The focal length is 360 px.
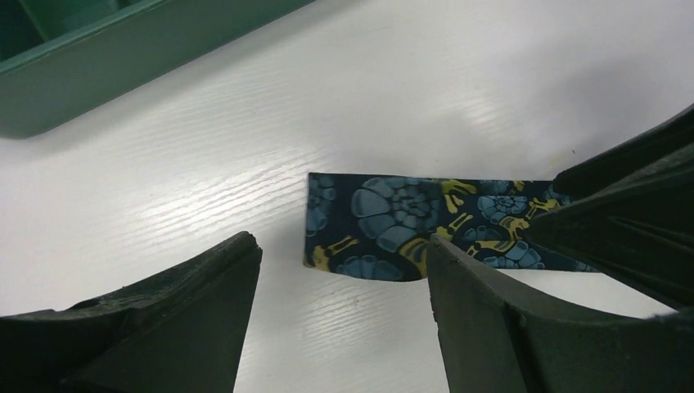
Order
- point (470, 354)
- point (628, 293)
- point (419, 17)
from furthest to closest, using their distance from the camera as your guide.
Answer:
point (628, 293), point (419, 17), point (470, 354)

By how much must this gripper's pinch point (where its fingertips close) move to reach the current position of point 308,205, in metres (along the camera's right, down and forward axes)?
(-0.026, -0.013, 0.104)

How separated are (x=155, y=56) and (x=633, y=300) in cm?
40.2

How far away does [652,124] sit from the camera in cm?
30.4

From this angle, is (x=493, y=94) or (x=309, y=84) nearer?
(x=309, y=84)

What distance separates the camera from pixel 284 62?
25.5 cm

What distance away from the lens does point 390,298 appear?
261mm

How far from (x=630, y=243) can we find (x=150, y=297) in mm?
174

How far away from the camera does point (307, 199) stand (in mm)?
254

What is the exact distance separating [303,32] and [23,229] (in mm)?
227

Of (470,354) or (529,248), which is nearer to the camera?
(470,354)

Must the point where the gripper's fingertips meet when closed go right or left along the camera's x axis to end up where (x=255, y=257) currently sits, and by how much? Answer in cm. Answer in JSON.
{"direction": "left", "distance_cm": 3.5}

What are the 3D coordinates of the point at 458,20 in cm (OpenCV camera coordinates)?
(8.4, -14.2, 27.8)

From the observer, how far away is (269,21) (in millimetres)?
251

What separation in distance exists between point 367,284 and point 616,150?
18.1 cm

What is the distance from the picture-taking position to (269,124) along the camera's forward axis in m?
0.252

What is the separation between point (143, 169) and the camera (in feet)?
0.777

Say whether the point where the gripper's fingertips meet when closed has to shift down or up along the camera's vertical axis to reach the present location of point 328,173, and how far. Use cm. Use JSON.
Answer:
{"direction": "up", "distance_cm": 3.6}

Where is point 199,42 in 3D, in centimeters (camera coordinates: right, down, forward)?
(-9.8, -10.1, 22.6)

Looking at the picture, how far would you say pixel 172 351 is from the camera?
0.262ft

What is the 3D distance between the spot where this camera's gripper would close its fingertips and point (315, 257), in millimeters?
108

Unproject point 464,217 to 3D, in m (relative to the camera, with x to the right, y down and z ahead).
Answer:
(0.084, 0.012, 0.265)

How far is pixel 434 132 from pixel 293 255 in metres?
0.139

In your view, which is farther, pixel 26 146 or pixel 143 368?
pixel 26 146

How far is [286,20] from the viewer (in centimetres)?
25.6

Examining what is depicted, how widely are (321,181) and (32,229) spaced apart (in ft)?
0.616

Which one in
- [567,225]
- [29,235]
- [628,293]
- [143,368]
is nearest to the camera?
[143,368]
